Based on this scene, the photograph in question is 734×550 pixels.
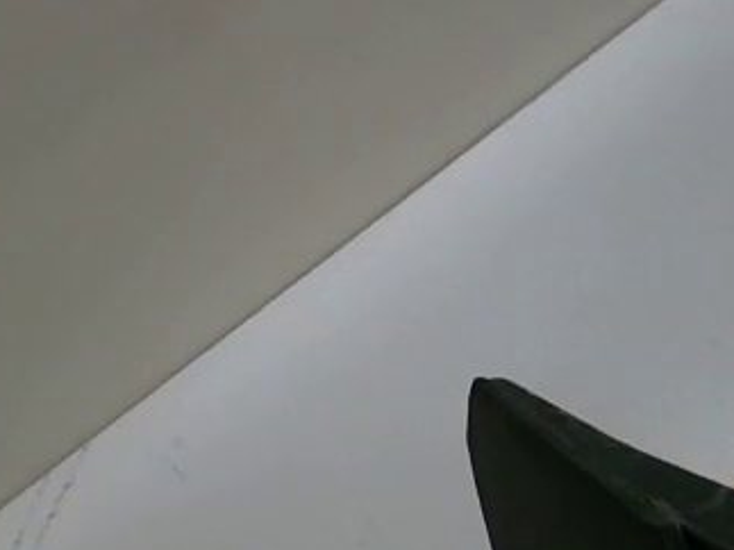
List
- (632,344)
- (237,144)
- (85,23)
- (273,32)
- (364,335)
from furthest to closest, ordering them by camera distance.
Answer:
(364,335), (632,344), (237,144), (273,32), (85,23)

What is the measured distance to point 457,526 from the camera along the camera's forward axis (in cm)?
51.1

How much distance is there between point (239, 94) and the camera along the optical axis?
0.487 meters

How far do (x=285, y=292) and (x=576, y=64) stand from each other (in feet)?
0.850

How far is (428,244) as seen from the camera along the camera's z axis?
612mm

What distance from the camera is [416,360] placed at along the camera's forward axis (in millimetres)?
571

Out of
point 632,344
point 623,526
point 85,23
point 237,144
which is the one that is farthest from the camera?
point 632,344

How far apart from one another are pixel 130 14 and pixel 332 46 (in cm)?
13.0

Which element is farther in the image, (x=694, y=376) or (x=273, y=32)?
(x=694, y=376)

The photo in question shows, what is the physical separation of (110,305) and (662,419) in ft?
1.064

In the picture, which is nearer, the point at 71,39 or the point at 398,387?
the point at 71,39

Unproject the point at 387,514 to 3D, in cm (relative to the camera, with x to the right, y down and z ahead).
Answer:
(1.1, 14.0, 52.4)

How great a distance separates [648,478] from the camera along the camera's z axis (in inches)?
4.03

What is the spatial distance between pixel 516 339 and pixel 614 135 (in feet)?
0.528

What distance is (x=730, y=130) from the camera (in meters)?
0.599

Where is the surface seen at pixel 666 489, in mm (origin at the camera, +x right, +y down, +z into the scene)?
(31, 23, 99)

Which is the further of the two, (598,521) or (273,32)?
(273,32)

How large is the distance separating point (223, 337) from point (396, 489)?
0.549ft

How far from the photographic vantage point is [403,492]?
0.529 meters

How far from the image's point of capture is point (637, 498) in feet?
0.313

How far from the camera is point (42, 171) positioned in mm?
438

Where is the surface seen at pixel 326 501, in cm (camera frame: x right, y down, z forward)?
(-2.5, 13.7, 53.7)

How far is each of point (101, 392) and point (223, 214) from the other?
15.1 centimetres
